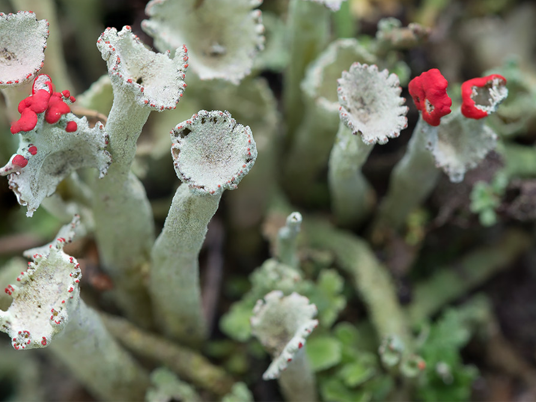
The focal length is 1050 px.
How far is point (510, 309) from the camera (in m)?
0.092
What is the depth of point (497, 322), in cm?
9.1
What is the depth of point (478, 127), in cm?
7.4
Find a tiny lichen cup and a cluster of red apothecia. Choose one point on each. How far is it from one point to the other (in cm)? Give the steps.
Tiny lichen cup: pixel (120, 185), depth ≈ 7.2 cm
Cluster of red apothecia: pixel (440, 98), depth ≈ 6.9 cm
Gap in the image plane ≈ 2.2 cm
Depth gap = 7.2 − 6.9 = 0.3 cm
Distance = √(gap in the image plane² + depth gap²) = √(2.2² + 0.3²) = 2.2 cm
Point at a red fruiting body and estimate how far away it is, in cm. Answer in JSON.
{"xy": [40, 106], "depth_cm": 6.3}
